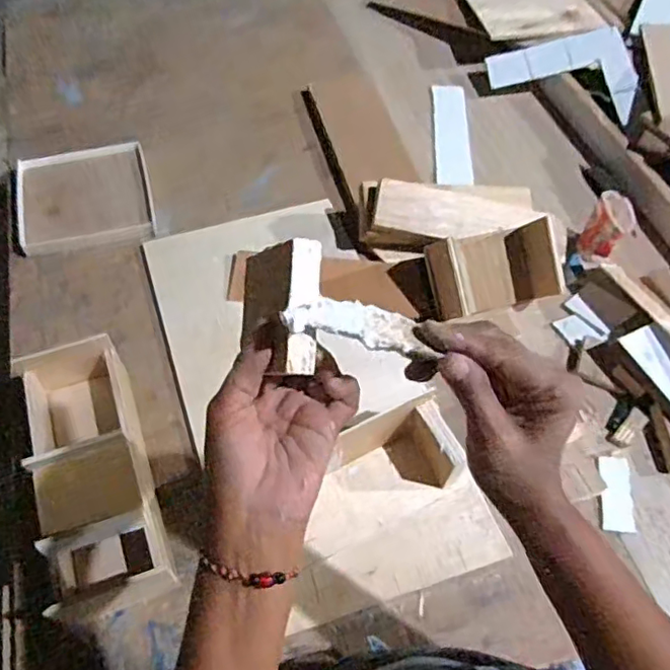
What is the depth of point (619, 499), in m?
0.573
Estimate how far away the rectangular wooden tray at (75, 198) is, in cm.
78.8
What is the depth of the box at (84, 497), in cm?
55.9
